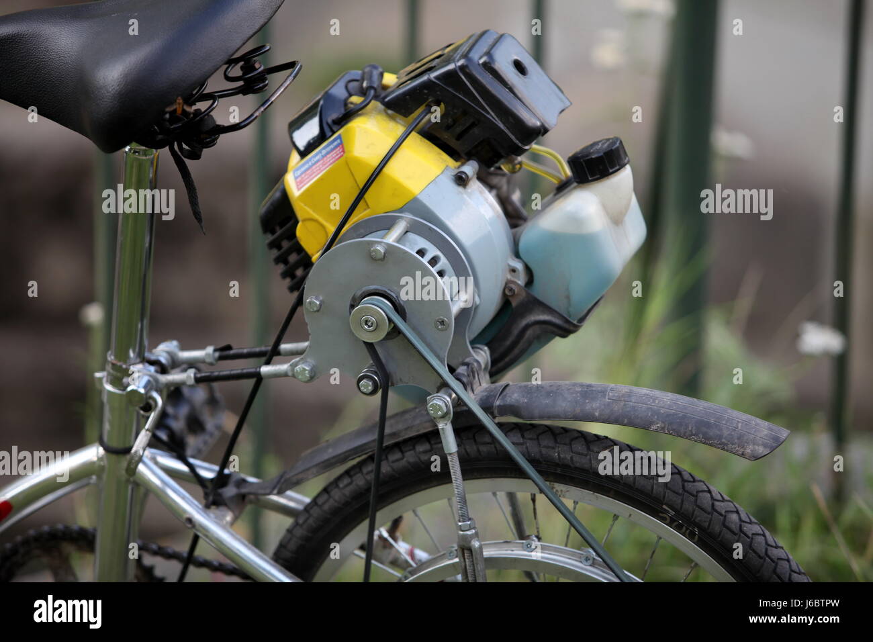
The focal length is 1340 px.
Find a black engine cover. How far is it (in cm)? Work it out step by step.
Position in the image: (480, 98)
Edge pixels: (386, 90), (567, 107)
Apparent size = √((567 - 386)² + (107 - 90)²) = 182 px
Physical size ≈ 13.0 cm
Distance from the camera = focal length · physical size / apparent size = 1340 · 13.0 / 182 = 95.7 cm
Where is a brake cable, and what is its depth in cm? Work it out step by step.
Position in the image: (288, 319)
Edge pixels: (180, 578), (431, 99)
Apparent size = √((431 - 180)² + (578 - 99)²) = 541 px
Physical size ≈ 39.8 cm
Distance from the camera = focal length · physical size / apparent size = 1340 · 39.8 / 541 = 98.6 cm
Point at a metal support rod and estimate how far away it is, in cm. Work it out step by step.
Position in the image: (119, 369)
Edge pixels: (108, 578), (143, 148)
Apparent size = √((143 - 108)² + (578 - 148)²) = 431 px
Physical size ≈ 33.5 cm
Distance from the camera = focal length · physical size / apparent size = 1340 · 33.5 / 431 = 104.2 cm
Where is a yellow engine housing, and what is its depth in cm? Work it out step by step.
Position in the image: (351, 171)
Edge pixels: (295, 209), (422, 138)
Apparent size = √((422 - 295)² + (209 - 138)²) = 145 px
Physical size ≈ 10.5 cm
Distance from the camera = focal length · physical size / apparent size = 1340 · 10.5 / 145 = 97.0 cm
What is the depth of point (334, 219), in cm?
97.7
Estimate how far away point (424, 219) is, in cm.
95.1
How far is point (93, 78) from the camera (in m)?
0.924
